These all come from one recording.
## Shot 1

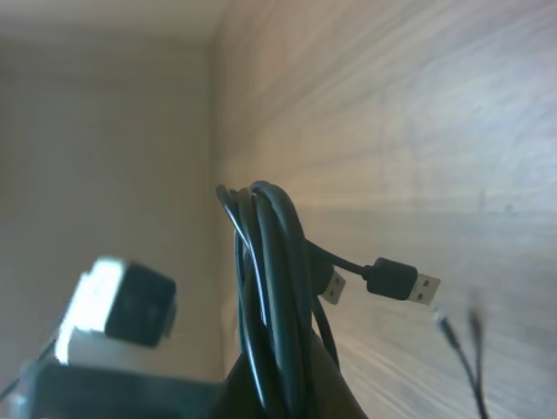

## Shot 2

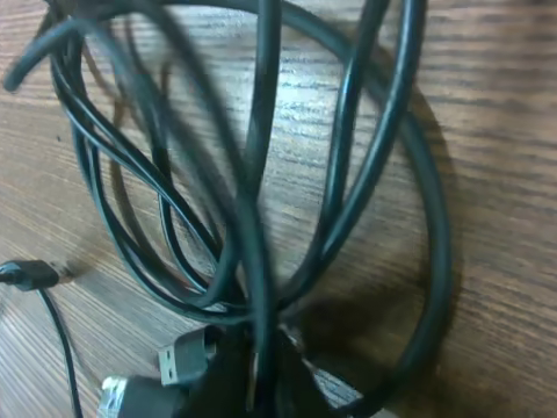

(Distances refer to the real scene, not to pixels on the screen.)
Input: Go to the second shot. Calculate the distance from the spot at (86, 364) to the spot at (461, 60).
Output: About 191 mm.
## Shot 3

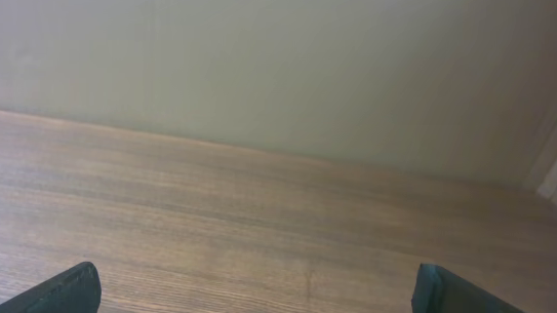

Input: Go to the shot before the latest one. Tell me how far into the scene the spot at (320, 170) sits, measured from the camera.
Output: That's 91 mm.
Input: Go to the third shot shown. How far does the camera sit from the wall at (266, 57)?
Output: 574 mm.
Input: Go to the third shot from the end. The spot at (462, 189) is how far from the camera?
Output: The spot at (462, 189) sits about 267 mm away.
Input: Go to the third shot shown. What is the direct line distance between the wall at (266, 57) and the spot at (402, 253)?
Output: Estimated: 373 mm.
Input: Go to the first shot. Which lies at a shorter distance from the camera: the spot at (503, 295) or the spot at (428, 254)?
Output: The spot at (503, 295) is closest.
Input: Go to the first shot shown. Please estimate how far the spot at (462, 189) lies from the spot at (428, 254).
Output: It comes to 59 mm.
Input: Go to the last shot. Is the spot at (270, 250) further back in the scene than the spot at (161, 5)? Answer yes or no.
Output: no
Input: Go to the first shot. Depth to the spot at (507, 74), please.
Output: Its depth is about 231 mm.
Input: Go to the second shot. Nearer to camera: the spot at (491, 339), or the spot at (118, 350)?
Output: The spot at (491, 339), I think.
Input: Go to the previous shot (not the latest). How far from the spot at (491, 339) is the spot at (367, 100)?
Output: I get 54 mm.
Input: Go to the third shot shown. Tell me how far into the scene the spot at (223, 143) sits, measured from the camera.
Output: I'd estimate 630 mm.
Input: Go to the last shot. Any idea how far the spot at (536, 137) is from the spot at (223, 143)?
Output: Around 581 mm.
